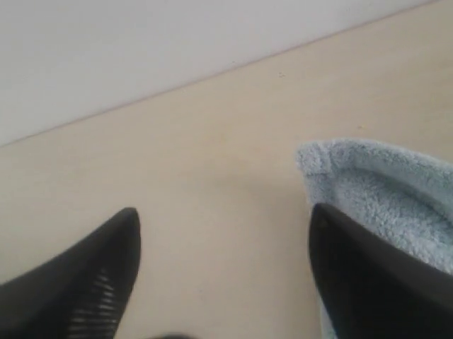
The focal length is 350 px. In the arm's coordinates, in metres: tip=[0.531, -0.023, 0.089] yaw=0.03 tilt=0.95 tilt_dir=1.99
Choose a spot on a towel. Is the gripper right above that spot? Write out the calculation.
Towel: at (393, 188)
Spot straight below the gripper: (317, 286)
Offset right in the image ~ 0.052 m
Offset up in the image ~ 0.048 m
Image right, in the arm's axes = (cos(yaw), sin(yaw)) = (cos(0.03), sin(0.03)) = (1.000, 0.030)
Image up, in the arm's axes = (-sin(yaw), cos(yaw)) = (-0.030, 1.000)
Move = offset right * image right + offset up * image up = 0.052 * (1.000, 0.030) + 0.048 * (-0.030, 1.000) = (0.051, 0.050) m
Target = tip + move = (0.531, -0.023) + (0.051, 0.050) = (0.582, 0.027) m
Length of the move = sqrt(0.051**2 + 0.050**2) = 0.071 m
Lined up (within 0.02 m)? 0.071 >= 0.02, so no
